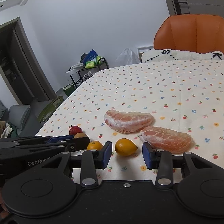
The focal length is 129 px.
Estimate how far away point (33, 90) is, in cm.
248.0
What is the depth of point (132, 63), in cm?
142.7
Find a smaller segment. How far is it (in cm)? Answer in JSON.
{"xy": [167, 139], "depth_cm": 14.5}
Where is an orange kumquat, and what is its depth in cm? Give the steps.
Location: (126, 147)
Endpoints: (117, 140), (132, 154)
Size in pixels = sqrt((132 - 117)^2 + (154 - 140)^2) = 21 px
Real size ≈ 2.6 cm
Distance from the camera = focal length * real size / size in pixels = 129 * 2.6 / 21 = 16.0 cm
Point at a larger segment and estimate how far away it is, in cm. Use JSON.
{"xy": [128, 121], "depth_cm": 19.0}
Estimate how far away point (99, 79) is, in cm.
41.4
